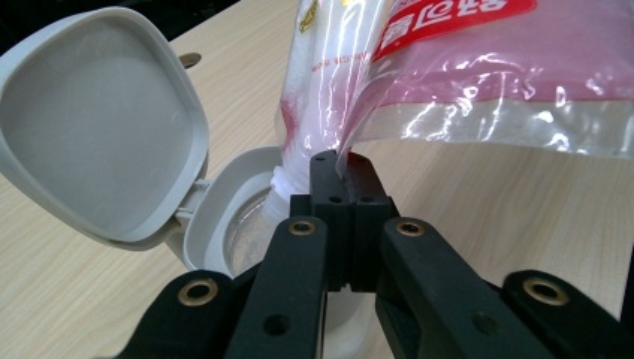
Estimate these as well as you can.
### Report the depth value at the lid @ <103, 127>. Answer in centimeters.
11.6

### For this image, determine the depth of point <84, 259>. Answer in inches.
10.2

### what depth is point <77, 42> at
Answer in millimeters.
102

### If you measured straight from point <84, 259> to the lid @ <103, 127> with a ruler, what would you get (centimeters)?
19.8

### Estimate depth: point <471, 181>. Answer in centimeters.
25.4

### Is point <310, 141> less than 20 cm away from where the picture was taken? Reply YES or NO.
YES

